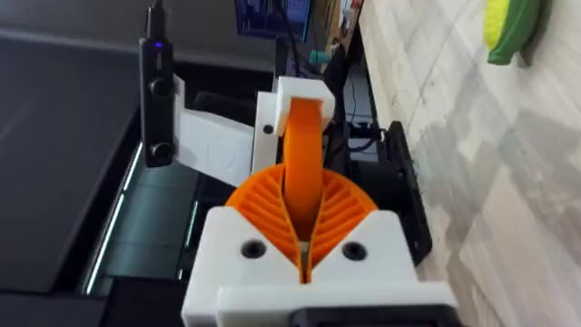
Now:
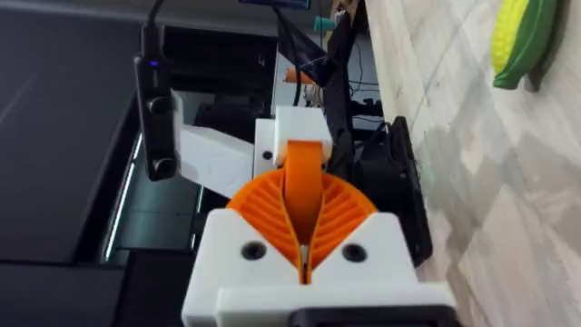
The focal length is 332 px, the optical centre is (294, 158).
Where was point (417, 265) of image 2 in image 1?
[417, 264]
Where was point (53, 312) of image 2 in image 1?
out of view
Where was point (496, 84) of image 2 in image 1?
[489, 61]
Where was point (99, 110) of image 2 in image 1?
[93, 137]
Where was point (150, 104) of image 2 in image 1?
[152, 85]
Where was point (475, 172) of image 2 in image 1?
[473, 158]
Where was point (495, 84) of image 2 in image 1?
[489, 61]
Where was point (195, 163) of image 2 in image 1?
[194, 147]
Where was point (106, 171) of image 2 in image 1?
[95, 198]
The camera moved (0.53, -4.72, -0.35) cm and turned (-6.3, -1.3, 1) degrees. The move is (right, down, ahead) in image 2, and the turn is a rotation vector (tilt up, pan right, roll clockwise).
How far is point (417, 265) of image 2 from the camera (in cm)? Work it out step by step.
Same point in image 1: (417, 264)
Lens distortion: small
With the camera's turn undone = (417, 264) rotated by (6.3, 1.3, -1) degrees = (424, 224)
Disparity in y = 224 - 265 = -41 px
Pixels from centre = 224 - 158 = 66 px
Depth = (focal length × move down - pixels from centre × move ahead) / disparity = (332 × (-4.72) - 66 × (-0.35)) / (-41) = (-1567.04 - (-23.1)) / (-41) = -1543.94 / (-41) = 37.7 cm
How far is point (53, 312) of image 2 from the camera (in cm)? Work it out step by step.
Same point in image 1: out of view, so can't triangulate
Estimated depth ≈ 195.7 cm
